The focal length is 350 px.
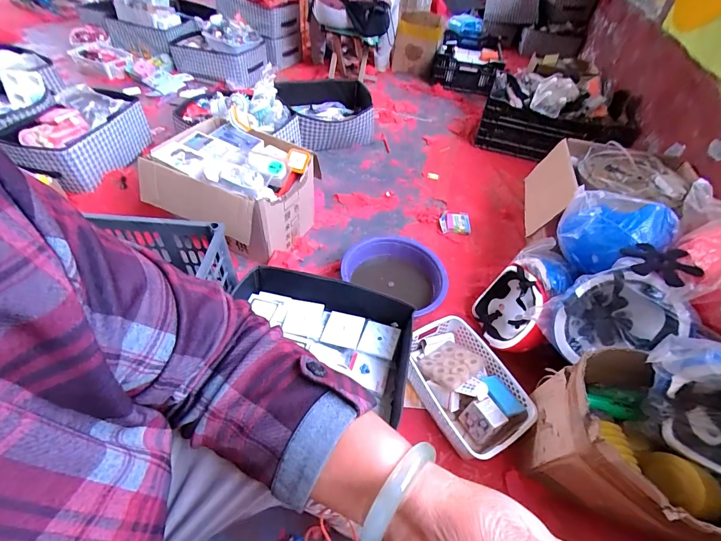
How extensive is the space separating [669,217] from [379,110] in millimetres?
1482

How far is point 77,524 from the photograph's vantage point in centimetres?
19.3

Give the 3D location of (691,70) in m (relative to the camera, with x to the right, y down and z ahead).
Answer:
(1.178, -0.711, 1.235)

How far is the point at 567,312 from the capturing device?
0.729 metres

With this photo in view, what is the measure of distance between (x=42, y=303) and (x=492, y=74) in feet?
7.550

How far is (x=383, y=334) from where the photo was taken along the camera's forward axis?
0.833 meters

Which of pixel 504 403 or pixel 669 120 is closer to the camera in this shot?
pixel 504 403

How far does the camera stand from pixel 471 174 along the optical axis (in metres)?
1.482

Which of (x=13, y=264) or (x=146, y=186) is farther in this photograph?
(x=146, y=186)

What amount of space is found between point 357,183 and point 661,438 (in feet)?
3.797

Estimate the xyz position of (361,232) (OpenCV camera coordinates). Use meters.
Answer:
(0.003, -0.135, 1.240)

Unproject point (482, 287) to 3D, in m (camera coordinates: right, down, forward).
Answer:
(0.395, 0.054, 1.126)

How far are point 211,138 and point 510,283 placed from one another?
3.211 ft

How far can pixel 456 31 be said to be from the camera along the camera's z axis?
7.157ft

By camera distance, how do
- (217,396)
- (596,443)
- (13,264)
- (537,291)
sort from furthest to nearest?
1. (537,291)
2. (596,443)
3. (217,396)
4. (13,264)

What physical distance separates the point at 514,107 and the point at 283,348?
159.7cm

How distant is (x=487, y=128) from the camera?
5.330ft

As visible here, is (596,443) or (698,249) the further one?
(698,249)

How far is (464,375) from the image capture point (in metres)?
0.786

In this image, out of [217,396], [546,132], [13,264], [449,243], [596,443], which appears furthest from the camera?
[546,132]

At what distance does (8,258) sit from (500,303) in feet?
3.333

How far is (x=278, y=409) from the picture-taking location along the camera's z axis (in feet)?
0.841

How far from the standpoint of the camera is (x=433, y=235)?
49.91 inches
